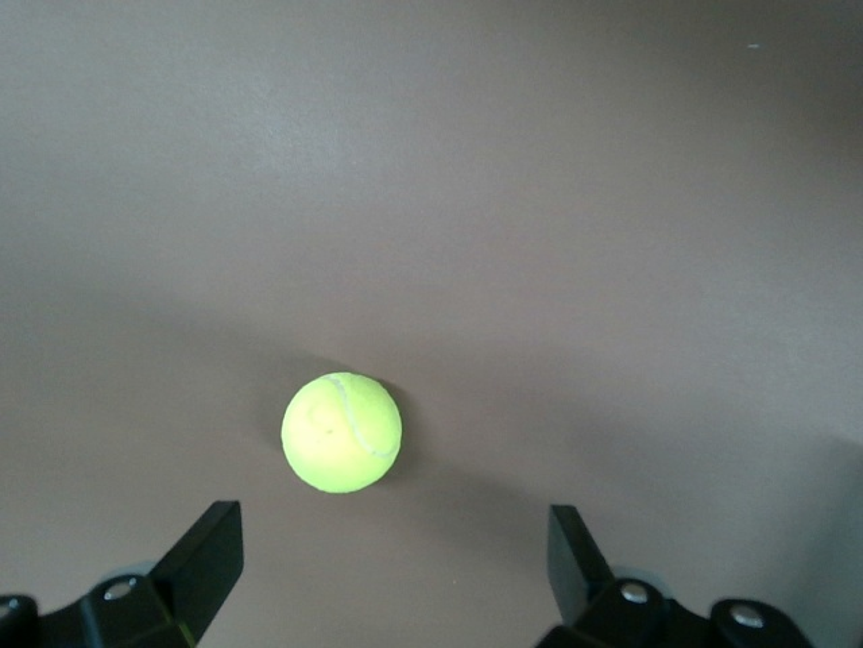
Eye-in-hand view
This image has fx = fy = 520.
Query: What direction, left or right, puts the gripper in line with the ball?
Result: Left!
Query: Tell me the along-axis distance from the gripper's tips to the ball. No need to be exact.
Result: That'd be 93 mm.
